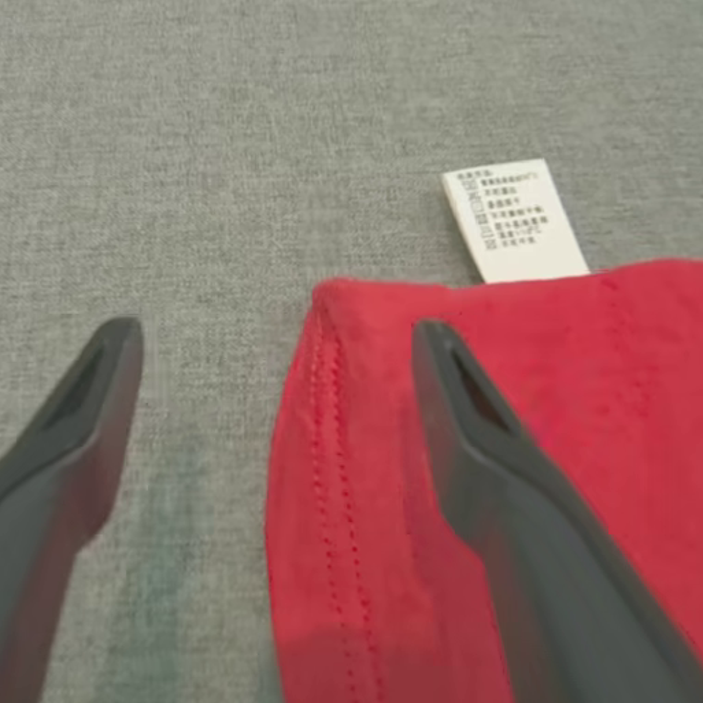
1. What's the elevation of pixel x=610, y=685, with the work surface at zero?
It's 0.067 metres up.
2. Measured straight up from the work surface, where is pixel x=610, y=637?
It's 0.066 metres up.
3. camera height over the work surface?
The camera is at 0.133 metres.
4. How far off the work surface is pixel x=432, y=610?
Its height is 0.000 metres.
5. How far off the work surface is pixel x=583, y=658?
Its height is 0.065 metres.
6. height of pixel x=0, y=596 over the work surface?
Its height is 0.065 metres.
